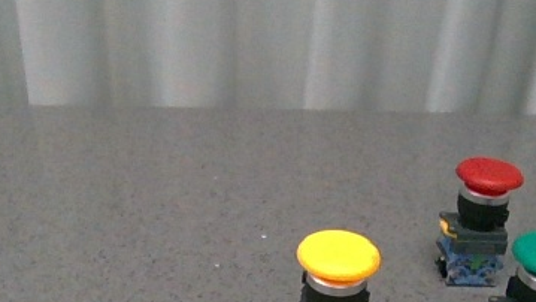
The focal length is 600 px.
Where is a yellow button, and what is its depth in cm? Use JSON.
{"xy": [333, 254], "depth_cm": 27.4}
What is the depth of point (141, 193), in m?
0.493
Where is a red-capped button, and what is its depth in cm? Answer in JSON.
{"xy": [491, 178], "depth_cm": 34.8}
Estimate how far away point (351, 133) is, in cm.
62.9
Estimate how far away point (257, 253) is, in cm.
41.3
